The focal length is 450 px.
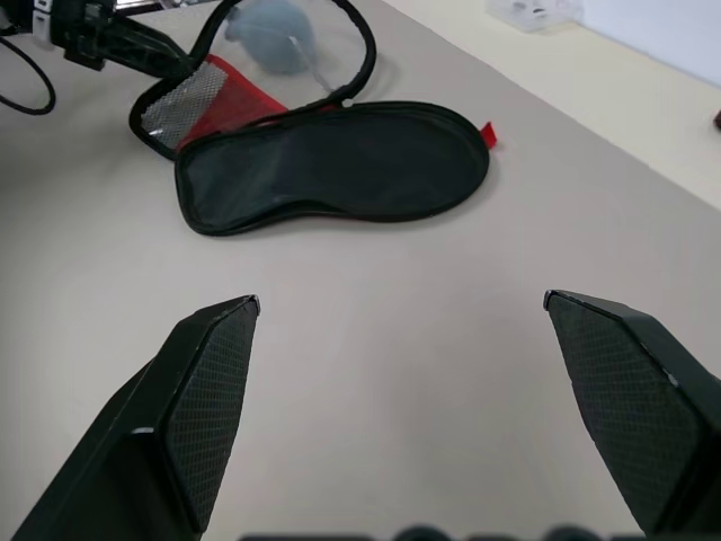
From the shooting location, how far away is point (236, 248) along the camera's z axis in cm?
32.2

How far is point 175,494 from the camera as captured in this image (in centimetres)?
6.3

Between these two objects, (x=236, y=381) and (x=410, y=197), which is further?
(x=410, y=197)

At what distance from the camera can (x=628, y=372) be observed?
73 mm

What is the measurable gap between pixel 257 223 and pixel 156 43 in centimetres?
19.9

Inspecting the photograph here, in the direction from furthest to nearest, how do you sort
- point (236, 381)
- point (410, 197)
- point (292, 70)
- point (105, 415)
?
point (292, 70)
point (410, 197)
point (236, 381)
point (105, 415)

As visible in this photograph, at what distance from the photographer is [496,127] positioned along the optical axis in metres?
0.406

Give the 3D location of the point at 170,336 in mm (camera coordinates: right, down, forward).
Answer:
(-31, 11, 74)

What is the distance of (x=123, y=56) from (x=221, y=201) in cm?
16.9

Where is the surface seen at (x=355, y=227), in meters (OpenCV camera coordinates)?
(0.001, -0.032, 0.330)

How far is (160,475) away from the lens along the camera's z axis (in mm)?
61

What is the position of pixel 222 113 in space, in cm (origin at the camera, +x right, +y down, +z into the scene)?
(-12.0, -14.4, 40.5)

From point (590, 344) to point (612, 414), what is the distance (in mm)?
14

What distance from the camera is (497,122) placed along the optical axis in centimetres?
41.1

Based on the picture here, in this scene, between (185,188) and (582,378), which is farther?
(185,188)

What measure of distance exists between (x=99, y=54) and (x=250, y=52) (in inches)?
5.62

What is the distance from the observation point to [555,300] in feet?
0.336

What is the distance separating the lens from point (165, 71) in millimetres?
398

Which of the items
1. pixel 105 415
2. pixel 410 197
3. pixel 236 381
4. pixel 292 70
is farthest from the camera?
pixel 292 70

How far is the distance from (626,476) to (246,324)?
7.7 centimetres

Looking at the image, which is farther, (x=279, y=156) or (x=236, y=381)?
(x=279, y=156)

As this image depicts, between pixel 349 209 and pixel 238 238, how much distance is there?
86 millimetres

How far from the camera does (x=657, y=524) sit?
0.067m
